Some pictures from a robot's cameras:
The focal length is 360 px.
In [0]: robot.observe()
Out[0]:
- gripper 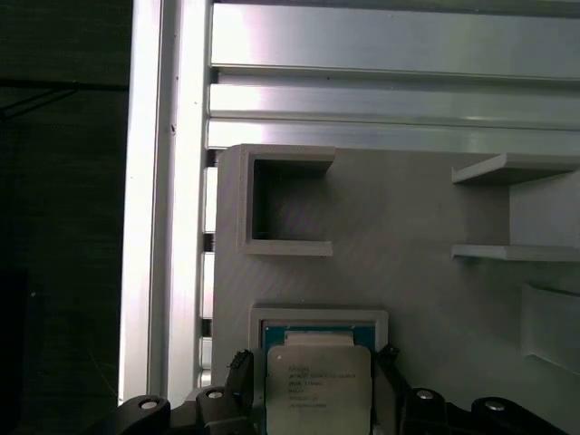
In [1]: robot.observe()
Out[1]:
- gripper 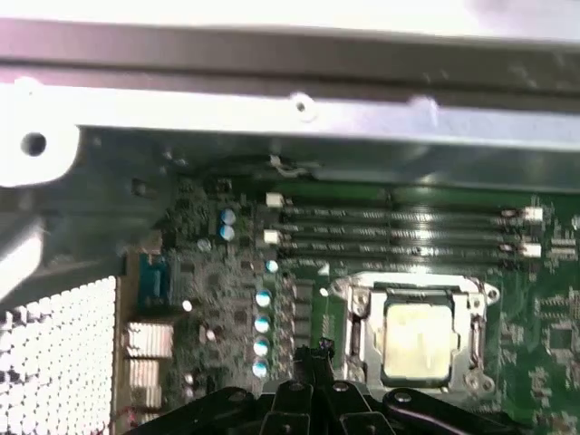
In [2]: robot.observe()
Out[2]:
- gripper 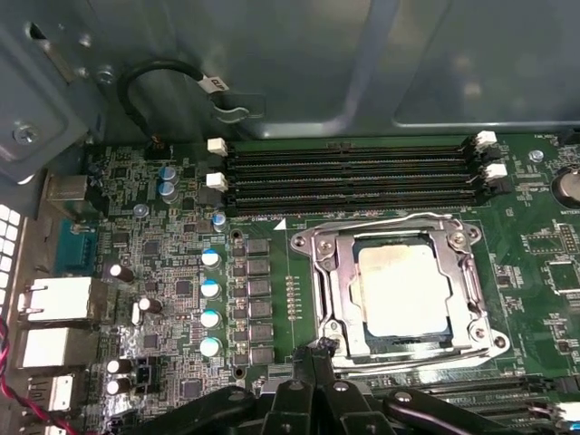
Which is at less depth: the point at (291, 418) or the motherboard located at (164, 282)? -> the point at (291, 418)
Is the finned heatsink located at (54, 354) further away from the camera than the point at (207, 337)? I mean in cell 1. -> no
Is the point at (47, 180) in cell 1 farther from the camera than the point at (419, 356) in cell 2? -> no
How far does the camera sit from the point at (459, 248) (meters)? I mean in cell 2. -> 0.187 m
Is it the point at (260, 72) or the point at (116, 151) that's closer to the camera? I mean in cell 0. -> the point at (260, 72)
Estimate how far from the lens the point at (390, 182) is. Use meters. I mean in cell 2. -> 0.202 m
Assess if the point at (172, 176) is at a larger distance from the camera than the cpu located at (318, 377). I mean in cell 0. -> yes
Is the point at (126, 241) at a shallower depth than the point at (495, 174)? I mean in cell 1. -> yes
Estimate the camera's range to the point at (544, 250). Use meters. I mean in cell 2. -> 0.195 m
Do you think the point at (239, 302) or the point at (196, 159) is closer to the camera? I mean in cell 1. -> the point at (196, 159)
